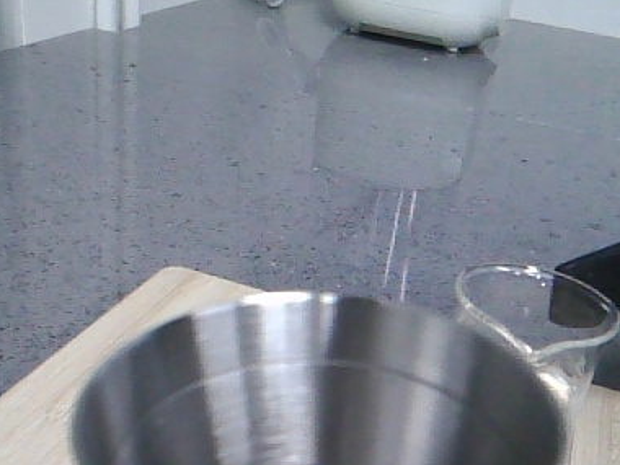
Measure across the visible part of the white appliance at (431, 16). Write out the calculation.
Actual size ≈ 18.7 cm
Opposite edges: (341, 16), (506, 16)
Apparent size = 506 - 341 = 165 px
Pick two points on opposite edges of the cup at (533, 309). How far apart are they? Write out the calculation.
Actual size ≈ 4.7 cm
Opposite edges: (479, 266), (597, 360)
Apparent size = √((597 - 479)² + (360 - 266)²) = 151 px
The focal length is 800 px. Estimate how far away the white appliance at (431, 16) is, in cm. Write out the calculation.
Distance from the camera = focal length × actual size / apparent size = 800 × 18.7 / 165 = 90.7 cm
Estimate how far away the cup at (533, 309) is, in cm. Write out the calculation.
Distance from the camera = focal length × actual size / apparent size = 800 × 4.7 / 151 = 24.9 cm
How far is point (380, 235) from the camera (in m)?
0.466
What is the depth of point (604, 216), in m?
0.539
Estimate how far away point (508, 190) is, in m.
0.562
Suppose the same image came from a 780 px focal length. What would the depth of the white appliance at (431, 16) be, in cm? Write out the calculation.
Distance from the camera = focal length × actual size / apparent size = 780 × 18.7 / 165 = 88.4 cm
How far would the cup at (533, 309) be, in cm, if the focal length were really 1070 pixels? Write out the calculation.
Distance from the camera = focal length × actual size / apparent size = 1070 × 4.7 / 151 = 33.3 cm
